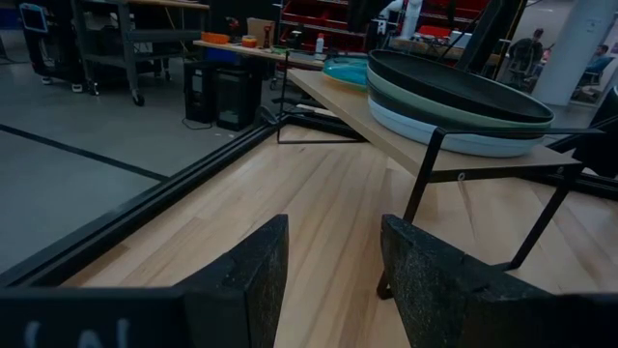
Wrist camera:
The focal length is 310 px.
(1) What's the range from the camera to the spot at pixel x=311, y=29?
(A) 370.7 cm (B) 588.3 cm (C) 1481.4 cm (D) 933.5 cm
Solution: (A)
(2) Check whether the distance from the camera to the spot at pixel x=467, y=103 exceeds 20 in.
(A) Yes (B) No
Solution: (B)
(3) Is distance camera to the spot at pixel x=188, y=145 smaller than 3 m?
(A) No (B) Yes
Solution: (B)
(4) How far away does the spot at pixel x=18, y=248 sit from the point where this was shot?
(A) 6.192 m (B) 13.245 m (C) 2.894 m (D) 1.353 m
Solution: (D)
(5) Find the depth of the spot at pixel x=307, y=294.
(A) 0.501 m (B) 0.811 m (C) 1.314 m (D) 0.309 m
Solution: (D)
